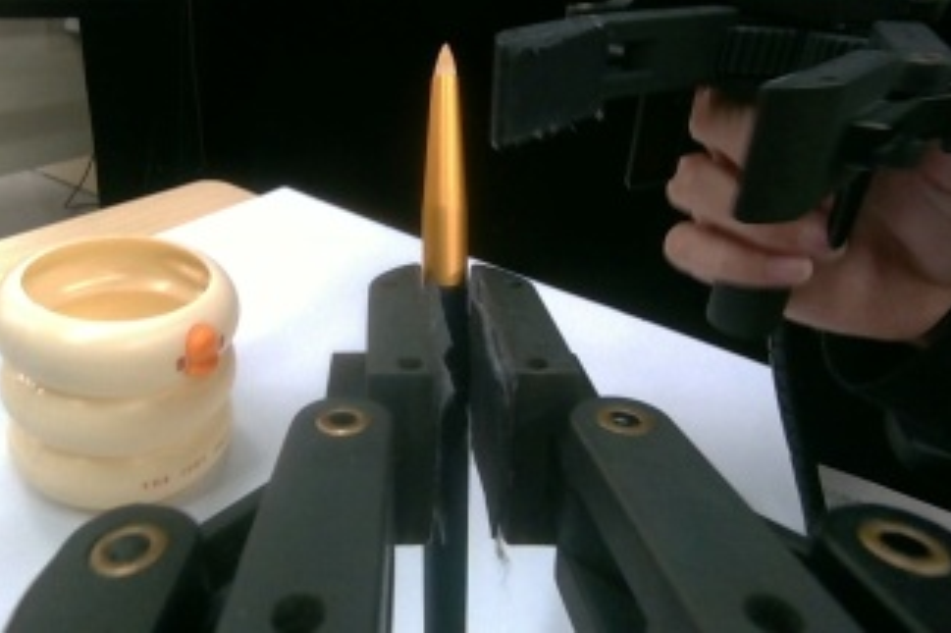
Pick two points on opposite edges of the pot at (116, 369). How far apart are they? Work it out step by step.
True span ≈ 9.5 cm
Edge pixels: (1, 373), (234, 373)
Apparent span = 234 − 1 = 233 px
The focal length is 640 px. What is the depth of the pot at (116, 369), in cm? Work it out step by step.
Distance from the camera = focal length × true span / apparent span = 640 × 9.5 / 233 = 26.1 cm
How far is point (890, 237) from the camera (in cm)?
22.3
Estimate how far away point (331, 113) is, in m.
1.269
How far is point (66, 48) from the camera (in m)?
1.582
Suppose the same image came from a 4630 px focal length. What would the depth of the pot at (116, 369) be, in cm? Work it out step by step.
Distance from the camera = focal length × true span / apparent span = 4630 × 9.5 / 233 = 188.8 cm
